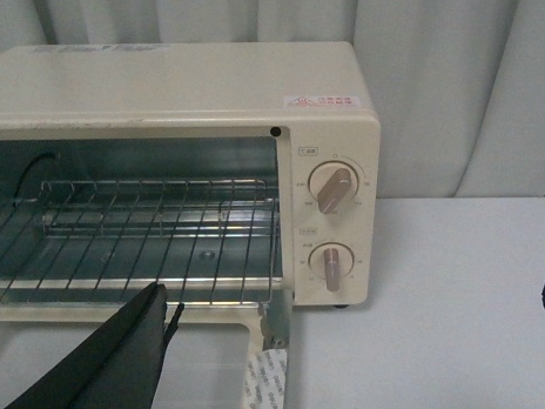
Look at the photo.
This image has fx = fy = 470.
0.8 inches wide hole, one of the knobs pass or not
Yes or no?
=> No.
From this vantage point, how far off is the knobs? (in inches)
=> It's 13 inches away.
